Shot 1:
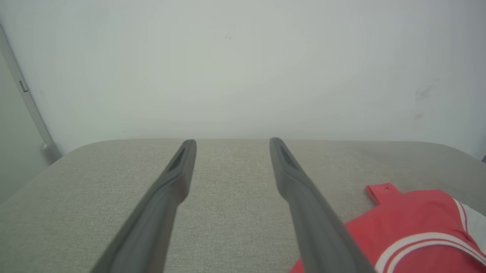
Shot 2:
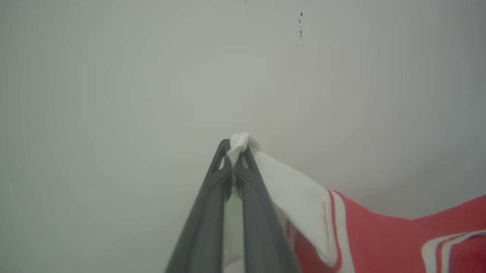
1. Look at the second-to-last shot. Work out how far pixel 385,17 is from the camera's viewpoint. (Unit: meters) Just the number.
0.547
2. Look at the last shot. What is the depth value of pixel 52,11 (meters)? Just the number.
0.255
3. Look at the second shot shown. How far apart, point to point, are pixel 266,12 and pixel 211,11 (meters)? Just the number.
0.093
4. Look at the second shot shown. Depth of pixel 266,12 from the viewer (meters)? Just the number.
0.317
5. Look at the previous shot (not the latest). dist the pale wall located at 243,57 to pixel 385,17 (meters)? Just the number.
0.456
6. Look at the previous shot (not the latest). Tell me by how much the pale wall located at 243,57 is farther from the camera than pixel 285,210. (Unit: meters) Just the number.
0.285
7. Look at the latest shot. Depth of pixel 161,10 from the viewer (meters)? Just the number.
0.285
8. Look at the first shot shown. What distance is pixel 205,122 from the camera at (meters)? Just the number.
0.661
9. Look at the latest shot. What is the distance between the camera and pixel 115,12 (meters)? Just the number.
0.274
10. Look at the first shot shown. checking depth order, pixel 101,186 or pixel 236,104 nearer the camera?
pixel 101,186
